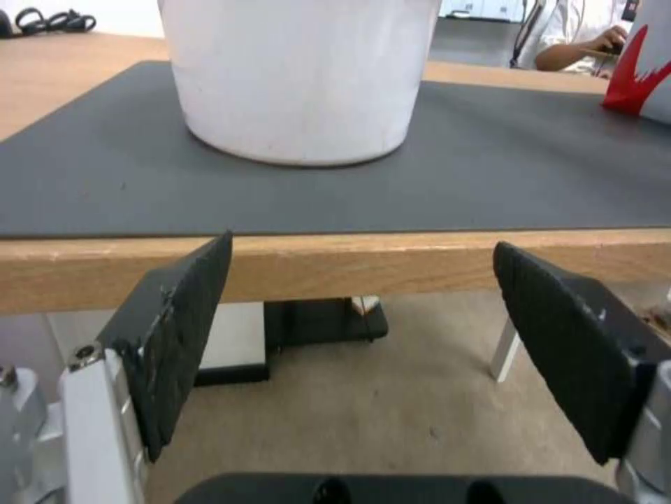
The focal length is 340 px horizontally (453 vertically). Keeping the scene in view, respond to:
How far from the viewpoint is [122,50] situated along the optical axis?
0.521 m

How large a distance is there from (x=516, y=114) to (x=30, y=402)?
19.21 inches

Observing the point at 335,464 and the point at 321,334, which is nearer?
the point at 335,464

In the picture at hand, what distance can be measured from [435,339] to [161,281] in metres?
1.363

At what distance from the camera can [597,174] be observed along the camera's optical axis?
29.1cm

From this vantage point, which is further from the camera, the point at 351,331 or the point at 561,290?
the point at 351,331

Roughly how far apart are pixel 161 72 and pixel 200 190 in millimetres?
281

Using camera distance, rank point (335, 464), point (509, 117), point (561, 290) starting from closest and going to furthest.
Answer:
point (561, 290) → point (509, 117) → point (335, 464)

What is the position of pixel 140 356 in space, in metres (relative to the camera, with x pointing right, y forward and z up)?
(-0.044, 0.077, -0.017)

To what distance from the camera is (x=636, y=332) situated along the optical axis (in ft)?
0.264

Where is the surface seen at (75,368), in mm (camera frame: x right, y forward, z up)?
(-56, 73, -19)

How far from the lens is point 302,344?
1273 mm

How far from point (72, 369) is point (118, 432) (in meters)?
0.018

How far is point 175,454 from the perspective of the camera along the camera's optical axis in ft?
3.156

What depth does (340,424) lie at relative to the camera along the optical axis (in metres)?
1.061

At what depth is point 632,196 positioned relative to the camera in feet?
0.863

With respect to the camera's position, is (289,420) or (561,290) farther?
(289,420)

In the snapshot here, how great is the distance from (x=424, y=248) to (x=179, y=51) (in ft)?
0.631

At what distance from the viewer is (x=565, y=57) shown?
174.2 centimetres

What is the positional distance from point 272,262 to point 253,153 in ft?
0.283

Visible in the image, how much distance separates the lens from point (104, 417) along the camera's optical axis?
0.216ft

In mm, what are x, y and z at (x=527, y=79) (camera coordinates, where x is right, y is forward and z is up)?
(387, 669, 260)

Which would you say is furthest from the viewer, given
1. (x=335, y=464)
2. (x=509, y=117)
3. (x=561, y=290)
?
(x=335, y=464)
